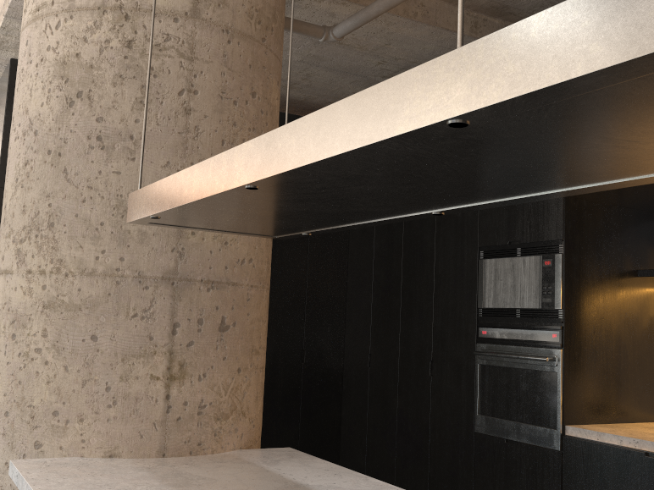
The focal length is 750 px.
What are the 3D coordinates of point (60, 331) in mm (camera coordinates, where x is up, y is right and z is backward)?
(-292, -901, -2538)

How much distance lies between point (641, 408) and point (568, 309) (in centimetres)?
80

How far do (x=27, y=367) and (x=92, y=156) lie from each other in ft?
2.48

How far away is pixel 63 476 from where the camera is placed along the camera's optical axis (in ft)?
7.20

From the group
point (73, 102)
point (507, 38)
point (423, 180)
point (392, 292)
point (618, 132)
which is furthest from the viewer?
point (392, 292)

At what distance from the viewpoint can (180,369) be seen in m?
2.60

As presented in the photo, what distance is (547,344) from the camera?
13.5ft

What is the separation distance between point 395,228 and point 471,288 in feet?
3.12

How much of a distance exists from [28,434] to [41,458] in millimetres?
94

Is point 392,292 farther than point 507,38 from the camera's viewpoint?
Yes

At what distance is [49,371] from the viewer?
99.6 inches

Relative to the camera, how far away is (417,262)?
520 cm

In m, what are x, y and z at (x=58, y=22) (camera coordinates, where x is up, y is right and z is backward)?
(0.81, -0.98, -2.70)

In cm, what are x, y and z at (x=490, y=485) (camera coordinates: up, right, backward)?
(-139, 95, -440)

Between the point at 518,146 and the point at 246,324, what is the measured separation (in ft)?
6.11

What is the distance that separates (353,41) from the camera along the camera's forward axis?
4629 millimetres

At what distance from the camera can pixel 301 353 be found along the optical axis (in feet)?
18.8

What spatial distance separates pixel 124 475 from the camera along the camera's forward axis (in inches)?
88.5

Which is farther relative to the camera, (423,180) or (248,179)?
(248,179)

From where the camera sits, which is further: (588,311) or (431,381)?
(431,381)

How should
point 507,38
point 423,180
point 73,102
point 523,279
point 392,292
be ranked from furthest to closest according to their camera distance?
1. point 392,292
2. point 523,279
3. point 73,102
4. point 423,180
5. point 507,38

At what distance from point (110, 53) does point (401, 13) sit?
208 centimetres

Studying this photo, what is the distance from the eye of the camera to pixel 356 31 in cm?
446
